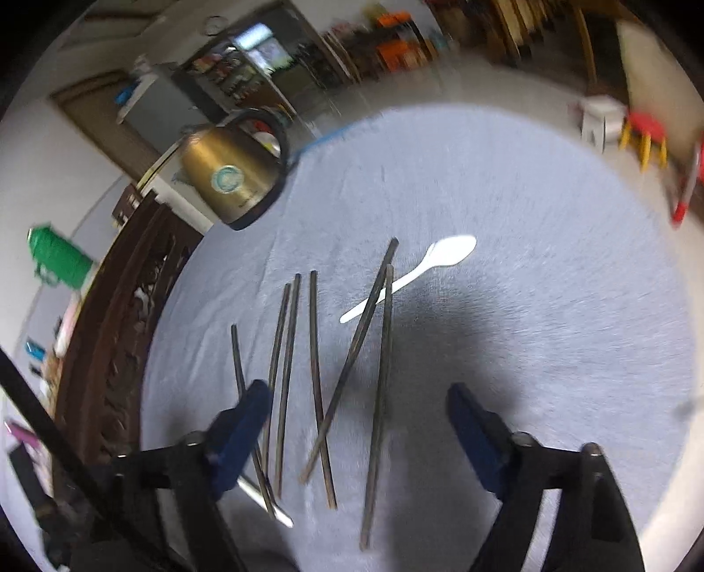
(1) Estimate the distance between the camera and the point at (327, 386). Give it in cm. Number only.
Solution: 23.8
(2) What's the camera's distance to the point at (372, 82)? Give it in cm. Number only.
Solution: 265.9
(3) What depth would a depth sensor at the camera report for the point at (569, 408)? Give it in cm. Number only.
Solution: 13.5
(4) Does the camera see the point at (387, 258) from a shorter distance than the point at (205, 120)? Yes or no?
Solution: yes
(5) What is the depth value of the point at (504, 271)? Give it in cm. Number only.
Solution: 20.5
